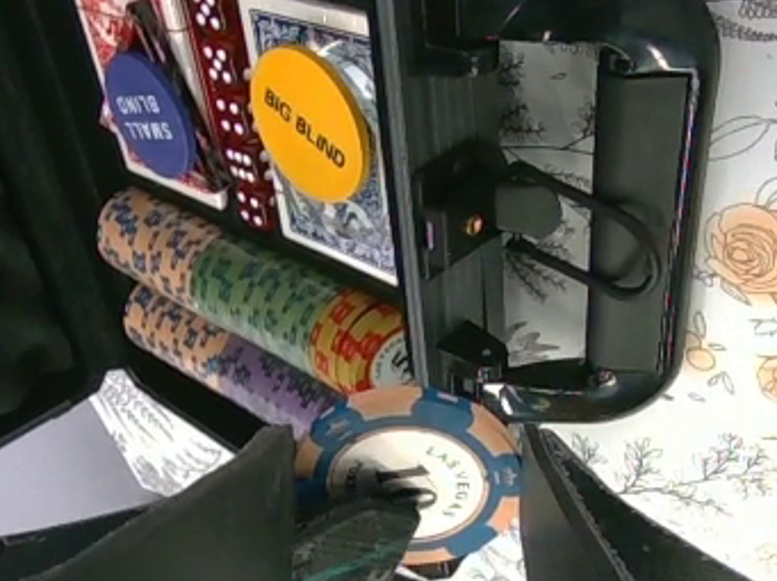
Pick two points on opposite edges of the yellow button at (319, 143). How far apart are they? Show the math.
Actual span ≈ 4.7 cm
Edge pixels: (275, 48), (345, 199)
Span in pixels = sqrt((345 - 275)^2 + (199 - 48)^2) = 166 px
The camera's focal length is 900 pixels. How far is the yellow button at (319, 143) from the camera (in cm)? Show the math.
Distance from the camera = focal length * actual span / span in pixels = 900 * 4.7 / 166 = 25.5 cm
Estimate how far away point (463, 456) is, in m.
0.153
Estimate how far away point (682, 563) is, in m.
0.089
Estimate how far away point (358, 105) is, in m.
0.247
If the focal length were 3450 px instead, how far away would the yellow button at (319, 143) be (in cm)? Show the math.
Distance from the camera = focal length * actual span / span in pixels = 3450 * 4.7 / 166 = 97.7 cm
